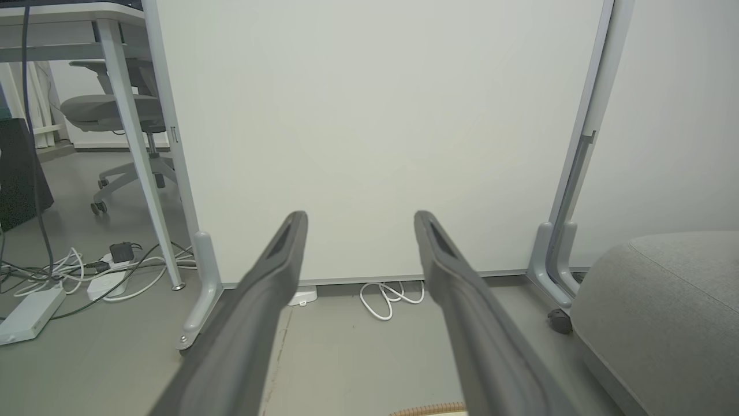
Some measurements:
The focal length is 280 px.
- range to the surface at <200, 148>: 26.2 inches.
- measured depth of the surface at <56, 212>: 58.4 inches.
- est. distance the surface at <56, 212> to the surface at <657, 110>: 103.7 inches.
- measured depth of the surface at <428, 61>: 25.0 inches.
